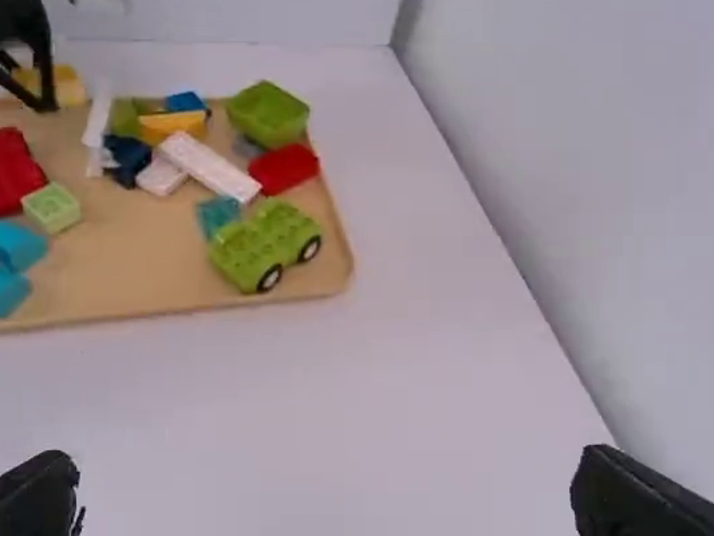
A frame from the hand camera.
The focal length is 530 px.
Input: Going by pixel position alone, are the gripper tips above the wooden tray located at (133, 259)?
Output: no
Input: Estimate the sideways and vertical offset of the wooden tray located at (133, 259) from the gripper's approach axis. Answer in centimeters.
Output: 16.1 cm to the left, then 9.9 cm down
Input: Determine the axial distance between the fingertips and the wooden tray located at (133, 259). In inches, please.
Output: 13.0 in
